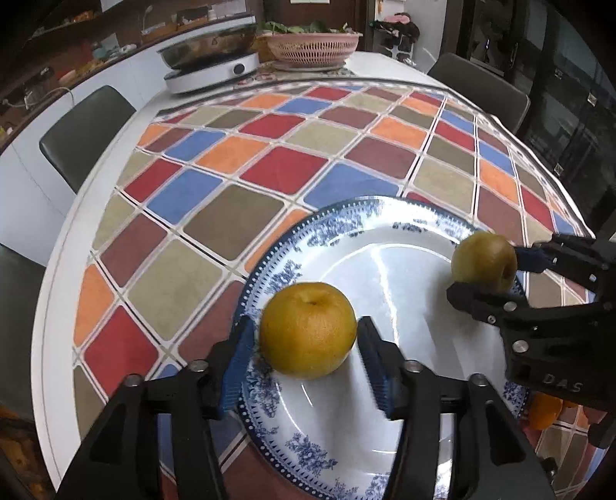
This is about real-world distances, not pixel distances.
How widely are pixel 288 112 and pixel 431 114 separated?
243mm

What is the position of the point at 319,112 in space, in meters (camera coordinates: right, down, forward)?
(0.020, -0.213, 0.289)

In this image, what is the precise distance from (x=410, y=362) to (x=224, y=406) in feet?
0.212

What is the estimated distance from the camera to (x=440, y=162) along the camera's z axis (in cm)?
22.6

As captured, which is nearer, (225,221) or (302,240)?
(302,240)

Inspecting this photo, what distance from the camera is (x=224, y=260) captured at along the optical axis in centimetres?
16.8

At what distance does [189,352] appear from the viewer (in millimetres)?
133

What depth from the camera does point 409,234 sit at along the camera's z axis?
165 millimetres

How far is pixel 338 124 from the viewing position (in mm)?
266

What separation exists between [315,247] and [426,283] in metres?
0.081

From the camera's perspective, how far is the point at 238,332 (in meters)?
0.096

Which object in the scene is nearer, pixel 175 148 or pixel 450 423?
pixel 450 423

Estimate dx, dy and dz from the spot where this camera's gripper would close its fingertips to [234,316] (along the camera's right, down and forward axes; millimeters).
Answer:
(-41, -3, 1)

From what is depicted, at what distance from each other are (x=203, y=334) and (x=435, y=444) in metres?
0.141

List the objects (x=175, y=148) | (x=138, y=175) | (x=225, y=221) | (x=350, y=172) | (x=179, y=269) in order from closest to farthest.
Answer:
1. (x=179, y=269)
2. (x=225, y=221)
3. (x=350, y=172)
4. (x=138, y=175)
5. (x=175, y=148)

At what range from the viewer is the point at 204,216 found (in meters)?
0.191

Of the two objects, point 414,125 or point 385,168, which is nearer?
point 385,168

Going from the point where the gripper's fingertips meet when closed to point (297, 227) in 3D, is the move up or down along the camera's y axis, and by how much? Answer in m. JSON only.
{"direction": "up", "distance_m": 0.058}

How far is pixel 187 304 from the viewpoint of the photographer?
0.151 m

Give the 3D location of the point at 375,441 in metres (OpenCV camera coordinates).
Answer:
(0.039, 0.100, 0.100)

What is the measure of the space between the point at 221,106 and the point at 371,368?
0.432 metres

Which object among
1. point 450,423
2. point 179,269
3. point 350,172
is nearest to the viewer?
point 450,423

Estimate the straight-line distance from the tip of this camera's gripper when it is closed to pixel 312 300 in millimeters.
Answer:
42

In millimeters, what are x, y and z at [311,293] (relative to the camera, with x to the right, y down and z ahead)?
(2, 13, 96)

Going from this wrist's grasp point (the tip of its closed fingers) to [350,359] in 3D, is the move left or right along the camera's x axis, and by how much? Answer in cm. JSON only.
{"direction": "right", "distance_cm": 2.6}

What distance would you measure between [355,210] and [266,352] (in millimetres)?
121

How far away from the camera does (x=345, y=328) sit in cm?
9.0
